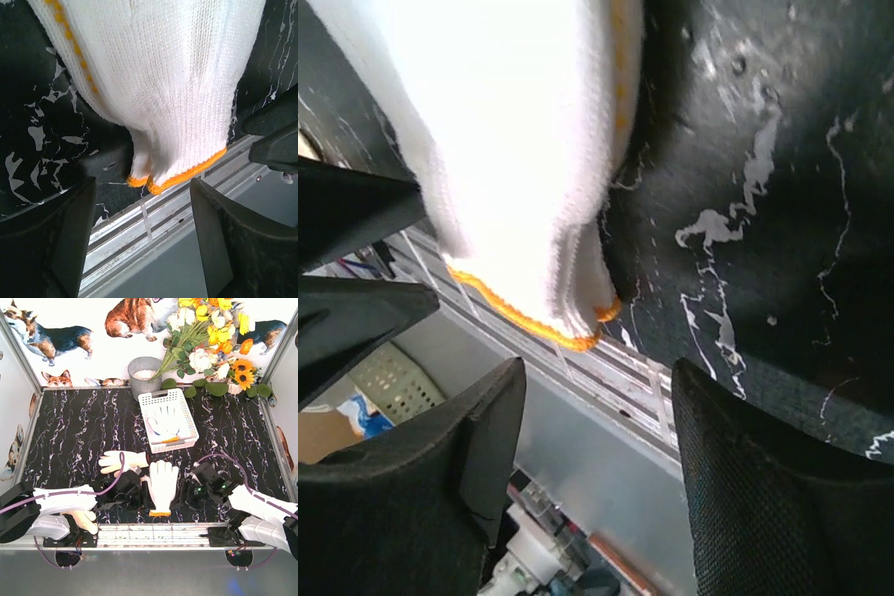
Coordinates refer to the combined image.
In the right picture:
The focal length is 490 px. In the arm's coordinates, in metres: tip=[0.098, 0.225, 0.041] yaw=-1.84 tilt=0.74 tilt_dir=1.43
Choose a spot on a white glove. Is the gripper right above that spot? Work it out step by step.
White glove: pixel (519, 135)
Where the gripper would land: (662, 307)
Gap right in the picture ≈ -0.033 m
Gap up in the picture ≈ 0.062 m
Picture right, in the arm's axes = (cos(yaw), sin(yaw)) = (cos(-1.84), sin(-1.84)) = (-0.266, -0.964)
Picture up, in the arm's axes = (-sin(yaw), cos(yaw)) = (0.964, -0.266)
Move = gap right × picture right + gap up × picture up = -0.033 × (-0.266, -0.964) + 0.062 × (0.964, -0.266) = (0.069, 0.015) m
Target = tip + move = (0.098, 0.225) + (0.069, 0.015) = (0.167, 0.240) m
Length of the move = √(0.069² + 0.015²) = 0.071 m
Lined up (within 0.02 m)? 0.071 ≥ 0.02, so no
